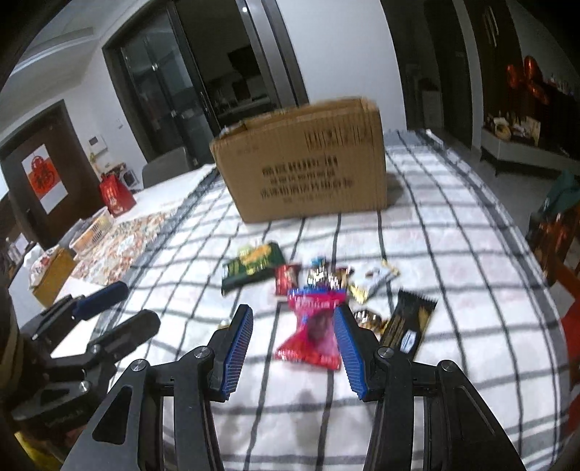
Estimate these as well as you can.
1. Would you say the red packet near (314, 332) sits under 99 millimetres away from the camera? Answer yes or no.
no
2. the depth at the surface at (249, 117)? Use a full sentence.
From the lens, the surface at (249, 117) is about 3060 millimetres away.
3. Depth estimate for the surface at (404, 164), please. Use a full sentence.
From the look of it, the surface at (404, 164) is 405 millimetres from the camera.
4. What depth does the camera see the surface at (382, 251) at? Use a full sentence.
The surface at (382, 251) has a depth from the camera of 260 millimetres.
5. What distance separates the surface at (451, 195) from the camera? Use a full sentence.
In camera coordinates, the surface at (451, 195) has a depth of 296 millimetres.
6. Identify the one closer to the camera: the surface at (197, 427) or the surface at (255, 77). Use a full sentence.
Checking the surface at (197, 427) against the surface at (255, 77), the one with less depth is the surface at (197, 427).
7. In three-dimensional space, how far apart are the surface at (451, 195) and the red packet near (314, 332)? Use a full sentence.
The surface at (451, 195) and the red packet near (314, 332) sit about 314 millimetres from each other.
